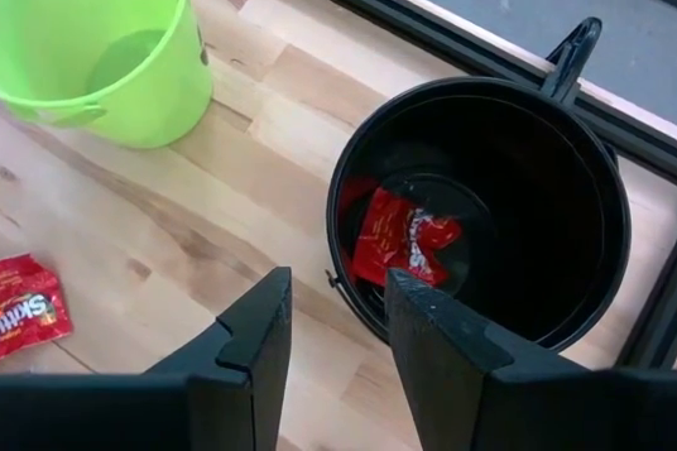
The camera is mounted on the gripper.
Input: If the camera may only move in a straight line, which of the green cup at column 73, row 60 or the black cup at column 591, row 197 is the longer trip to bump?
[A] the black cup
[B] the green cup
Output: B
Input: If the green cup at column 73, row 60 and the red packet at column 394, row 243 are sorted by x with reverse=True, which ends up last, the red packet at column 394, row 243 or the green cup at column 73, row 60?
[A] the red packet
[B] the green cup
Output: B
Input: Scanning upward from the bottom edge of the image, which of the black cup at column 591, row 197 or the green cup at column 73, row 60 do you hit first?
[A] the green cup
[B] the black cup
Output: B
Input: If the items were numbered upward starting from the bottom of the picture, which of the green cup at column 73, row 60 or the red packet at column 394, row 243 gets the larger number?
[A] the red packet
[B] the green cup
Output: B
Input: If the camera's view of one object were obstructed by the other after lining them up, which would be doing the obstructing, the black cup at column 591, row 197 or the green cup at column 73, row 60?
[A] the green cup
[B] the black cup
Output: B
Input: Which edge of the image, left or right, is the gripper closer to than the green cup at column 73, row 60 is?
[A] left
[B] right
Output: B
